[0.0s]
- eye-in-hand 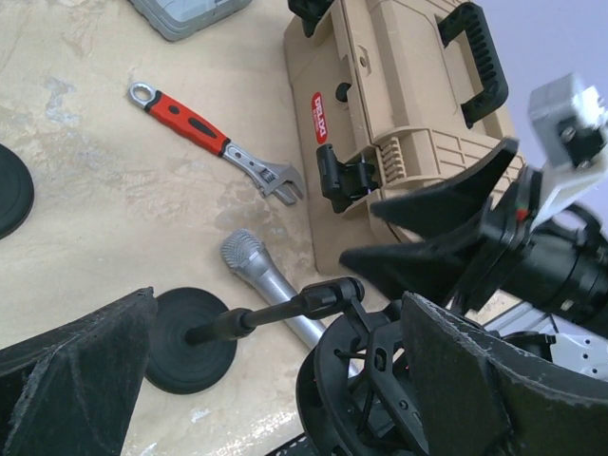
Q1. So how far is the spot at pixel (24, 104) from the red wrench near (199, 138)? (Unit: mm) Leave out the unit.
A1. 187

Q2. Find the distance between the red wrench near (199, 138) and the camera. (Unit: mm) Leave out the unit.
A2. 511

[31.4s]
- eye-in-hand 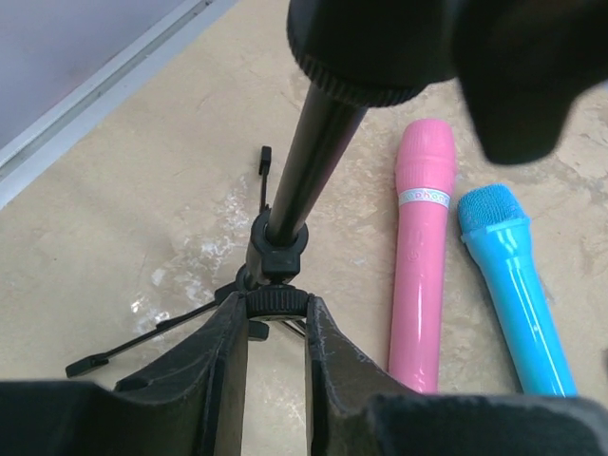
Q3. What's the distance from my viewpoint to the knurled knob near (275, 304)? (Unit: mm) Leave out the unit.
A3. 128

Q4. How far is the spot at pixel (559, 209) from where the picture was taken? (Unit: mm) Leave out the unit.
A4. 360

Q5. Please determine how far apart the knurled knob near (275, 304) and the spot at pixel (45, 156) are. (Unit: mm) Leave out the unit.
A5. 247

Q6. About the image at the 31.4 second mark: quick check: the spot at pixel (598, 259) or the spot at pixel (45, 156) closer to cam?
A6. spot at pixel (45, 156)

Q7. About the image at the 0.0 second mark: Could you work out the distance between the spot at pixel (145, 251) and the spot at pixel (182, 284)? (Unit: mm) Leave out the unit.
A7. 54

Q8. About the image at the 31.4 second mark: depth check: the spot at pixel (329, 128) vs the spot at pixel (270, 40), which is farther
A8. spot at pixel (270, 40)

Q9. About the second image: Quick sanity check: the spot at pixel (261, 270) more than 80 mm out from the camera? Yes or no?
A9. Yes.

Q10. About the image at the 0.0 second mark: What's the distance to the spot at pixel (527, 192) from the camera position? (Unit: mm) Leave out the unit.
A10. 246

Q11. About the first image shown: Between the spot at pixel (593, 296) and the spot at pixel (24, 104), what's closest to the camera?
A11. spot at pixel (593, 296)

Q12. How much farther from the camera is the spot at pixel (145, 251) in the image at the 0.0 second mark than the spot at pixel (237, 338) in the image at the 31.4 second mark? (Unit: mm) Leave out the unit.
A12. 329

